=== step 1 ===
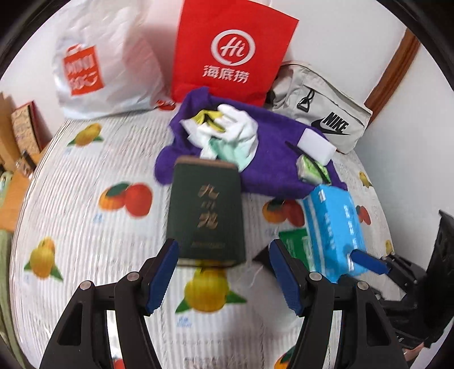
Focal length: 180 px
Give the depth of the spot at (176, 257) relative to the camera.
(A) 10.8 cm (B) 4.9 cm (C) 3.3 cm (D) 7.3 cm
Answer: A
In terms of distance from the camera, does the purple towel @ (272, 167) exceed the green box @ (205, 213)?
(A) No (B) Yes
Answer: B
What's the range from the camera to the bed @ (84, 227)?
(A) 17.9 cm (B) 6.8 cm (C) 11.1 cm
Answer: A
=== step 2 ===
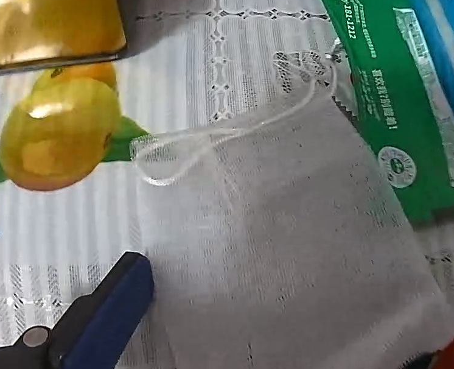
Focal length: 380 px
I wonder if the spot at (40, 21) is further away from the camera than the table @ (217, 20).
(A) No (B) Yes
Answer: A
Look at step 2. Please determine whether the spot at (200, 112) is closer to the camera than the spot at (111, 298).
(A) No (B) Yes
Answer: A
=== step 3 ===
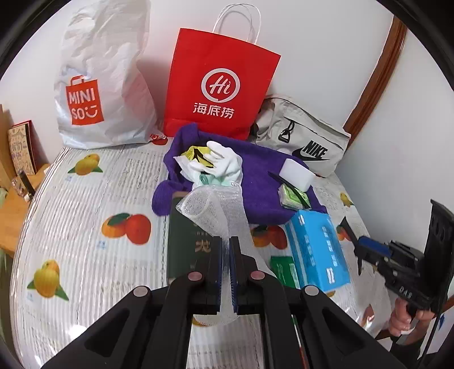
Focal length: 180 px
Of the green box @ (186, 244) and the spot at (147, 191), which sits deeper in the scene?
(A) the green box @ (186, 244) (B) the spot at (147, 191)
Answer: B
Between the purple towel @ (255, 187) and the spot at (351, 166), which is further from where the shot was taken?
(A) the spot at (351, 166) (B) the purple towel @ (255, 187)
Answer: A
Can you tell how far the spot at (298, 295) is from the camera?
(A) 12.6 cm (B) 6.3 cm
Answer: B
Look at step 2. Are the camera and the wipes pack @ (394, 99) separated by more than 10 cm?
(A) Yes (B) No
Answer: A
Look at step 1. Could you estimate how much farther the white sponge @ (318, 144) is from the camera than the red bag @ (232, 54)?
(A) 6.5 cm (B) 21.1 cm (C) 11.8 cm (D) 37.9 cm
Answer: A
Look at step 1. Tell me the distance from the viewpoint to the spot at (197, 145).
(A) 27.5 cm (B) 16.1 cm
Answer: A
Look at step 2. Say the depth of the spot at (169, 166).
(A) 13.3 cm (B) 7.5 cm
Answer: A
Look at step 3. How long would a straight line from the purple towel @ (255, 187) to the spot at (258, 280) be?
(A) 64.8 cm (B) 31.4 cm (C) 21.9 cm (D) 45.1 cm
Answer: B
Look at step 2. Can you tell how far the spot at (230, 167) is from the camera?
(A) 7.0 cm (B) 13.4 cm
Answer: B
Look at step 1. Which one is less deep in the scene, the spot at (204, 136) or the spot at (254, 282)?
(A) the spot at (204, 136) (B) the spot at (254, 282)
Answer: B
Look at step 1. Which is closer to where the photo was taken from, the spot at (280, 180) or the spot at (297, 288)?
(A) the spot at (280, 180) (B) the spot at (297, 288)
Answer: B
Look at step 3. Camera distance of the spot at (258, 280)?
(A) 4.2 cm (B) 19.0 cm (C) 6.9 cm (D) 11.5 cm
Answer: C
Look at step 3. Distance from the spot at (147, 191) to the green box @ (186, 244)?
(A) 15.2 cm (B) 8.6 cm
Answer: A
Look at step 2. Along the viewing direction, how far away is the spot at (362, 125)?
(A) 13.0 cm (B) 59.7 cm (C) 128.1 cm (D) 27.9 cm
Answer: A
